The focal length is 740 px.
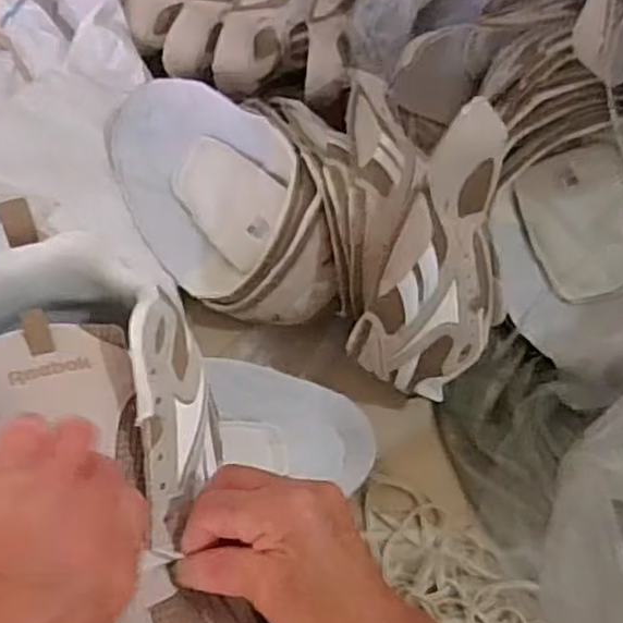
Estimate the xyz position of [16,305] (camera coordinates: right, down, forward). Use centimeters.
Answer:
(-15.0, -0.3, 36.5)

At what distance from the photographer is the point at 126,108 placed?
0.778m

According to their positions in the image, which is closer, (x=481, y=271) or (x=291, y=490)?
(x=291, y=490)

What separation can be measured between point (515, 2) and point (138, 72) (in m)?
0.389

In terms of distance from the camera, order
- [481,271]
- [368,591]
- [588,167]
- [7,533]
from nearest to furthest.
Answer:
1. [7,533]
2. [368,591]
3. [481,271]
4. [588,167]

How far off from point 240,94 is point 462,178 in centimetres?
29.2

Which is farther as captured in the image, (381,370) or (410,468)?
(410,468)

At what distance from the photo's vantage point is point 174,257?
2.546ft

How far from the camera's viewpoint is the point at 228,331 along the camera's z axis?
0.754 meters

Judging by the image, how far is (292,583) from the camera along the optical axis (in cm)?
28.5

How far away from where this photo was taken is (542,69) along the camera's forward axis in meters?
0.717

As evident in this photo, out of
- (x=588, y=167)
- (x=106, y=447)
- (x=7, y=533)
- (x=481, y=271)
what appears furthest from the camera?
(x=588, y=167)

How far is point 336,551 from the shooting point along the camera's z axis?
0.962 feet

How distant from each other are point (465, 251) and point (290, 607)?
0.420 meters

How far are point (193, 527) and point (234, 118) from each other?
527 millimetres

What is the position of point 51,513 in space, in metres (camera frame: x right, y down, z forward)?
(-0.085, 0.066, 0.231)

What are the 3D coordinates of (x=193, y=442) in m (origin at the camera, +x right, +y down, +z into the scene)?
(-0.058, 0.065, 0.355)

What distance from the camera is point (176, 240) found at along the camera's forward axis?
0.785 meters

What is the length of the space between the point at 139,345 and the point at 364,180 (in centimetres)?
37.3

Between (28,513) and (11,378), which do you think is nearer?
(28,513)

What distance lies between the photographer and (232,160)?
0.764m

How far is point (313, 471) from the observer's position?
0.717 metres

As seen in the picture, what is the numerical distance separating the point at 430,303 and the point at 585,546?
0.232 metres
